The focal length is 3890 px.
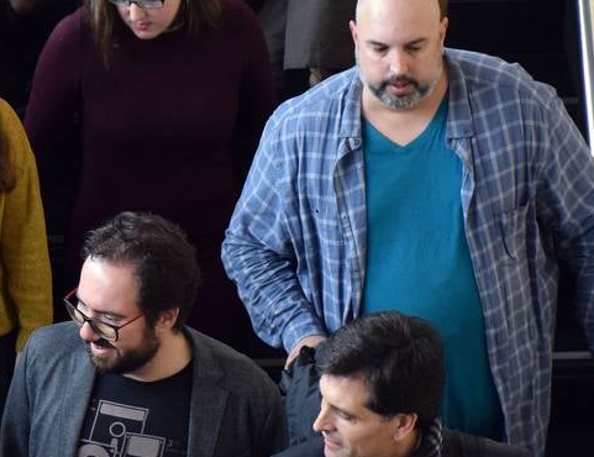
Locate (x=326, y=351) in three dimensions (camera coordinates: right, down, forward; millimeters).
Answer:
(64, 263, 8341)

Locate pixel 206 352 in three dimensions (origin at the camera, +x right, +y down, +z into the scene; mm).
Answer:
(-209, 289, 9049)

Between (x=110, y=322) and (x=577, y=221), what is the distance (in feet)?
4.73

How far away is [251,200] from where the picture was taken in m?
9.94

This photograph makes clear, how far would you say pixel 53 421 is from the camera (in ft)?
29.7

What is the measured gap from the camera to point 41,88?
424 inches

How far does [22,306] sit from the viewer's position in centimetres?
1039

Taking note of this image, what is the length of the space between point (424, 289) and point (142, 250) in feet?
3.58

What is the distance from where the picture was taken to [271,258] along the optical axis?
393 inches

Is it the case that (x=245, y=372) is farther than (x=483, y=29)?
No

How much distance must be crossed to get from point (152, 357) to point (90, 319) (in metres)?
0.27

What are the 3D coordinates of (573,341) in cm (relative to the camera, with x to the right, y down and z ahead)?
(88, 36, 1241)

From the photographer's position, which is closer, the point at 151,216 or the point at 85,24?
the point at 151,216

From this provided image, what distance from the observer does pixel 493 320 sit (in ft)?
31.1

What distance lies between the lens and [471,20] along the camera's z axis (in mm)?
13725

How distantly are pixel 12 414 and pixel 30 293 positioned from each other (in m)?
1.12

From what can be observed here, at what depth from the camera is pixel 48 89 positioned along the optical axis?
10.7 m

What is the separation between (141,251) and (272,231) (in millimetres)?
1280

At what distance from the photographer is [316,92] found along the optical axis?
9.65m

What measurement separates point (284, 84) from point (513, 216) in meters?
2.92

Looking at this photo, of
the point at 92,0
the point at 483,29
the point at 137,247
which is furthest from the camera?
the point at 483,29

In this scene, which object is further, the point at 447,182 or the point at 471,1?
the point at 471,1

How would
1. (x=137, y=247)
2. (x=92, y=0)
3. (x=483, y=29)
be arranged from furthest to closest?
(x=483, y=29) > (x=92, y=0) > (x=137, y=247)
